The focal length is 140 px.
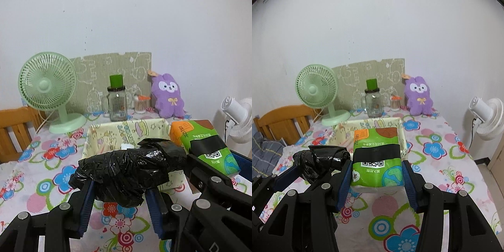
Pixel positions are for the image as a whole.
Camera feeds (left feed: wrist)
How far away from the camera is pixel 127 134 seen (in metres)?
0.364

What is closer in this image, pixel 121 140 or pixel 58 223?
pixel 58 223

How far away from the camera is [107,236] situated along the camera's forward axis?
0.191m

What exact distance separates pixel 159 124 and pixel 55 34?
60.3cm

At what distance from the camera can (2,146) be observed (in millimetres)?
666

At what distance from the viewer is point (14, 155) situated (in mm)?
709

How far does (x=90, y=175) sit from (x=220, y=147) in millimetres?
122

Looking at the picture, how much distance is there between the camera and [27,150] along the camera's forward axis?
43.5 centimetres

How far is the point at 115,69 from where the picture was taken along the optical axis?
0.634 meters

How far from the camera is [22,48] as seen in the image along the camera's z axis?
49.2cm

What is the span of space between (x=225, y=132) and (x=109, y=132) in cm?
70.2

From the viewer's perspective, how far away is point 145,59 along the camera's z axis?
2.062 feet

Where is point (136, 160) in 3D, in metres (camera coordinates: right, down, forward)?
(0.007, 0.023, 0.092)

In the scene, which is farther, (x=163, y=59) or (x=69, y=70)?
(x=163, y=59)

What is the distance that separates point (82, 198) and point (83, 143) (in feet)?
1.302

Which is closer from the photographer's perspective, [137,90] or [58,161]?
[58,161]

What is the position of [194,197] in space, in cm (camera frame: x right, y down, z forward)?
(14.8, 14.6, 25.1)
